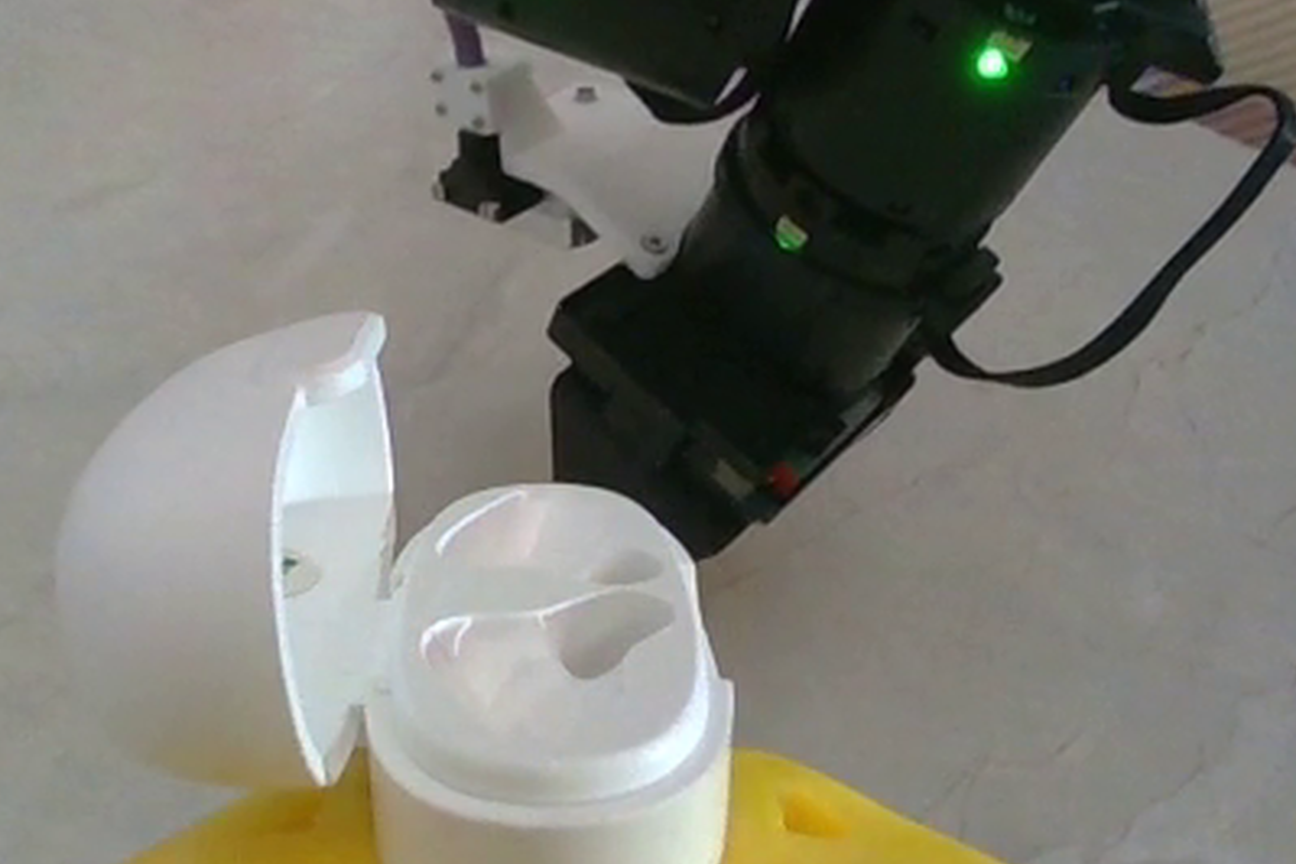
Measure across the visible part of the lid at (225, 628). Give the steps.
Physical span ≈ 2.6 cm
Edge pixels: (225, 349), (225, 784)
Span in the image = 784 - 349 = 435 px
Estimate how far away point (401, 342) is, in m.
0.435
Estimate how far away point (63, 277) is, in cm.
44.0
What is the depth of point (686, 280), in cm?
29.7
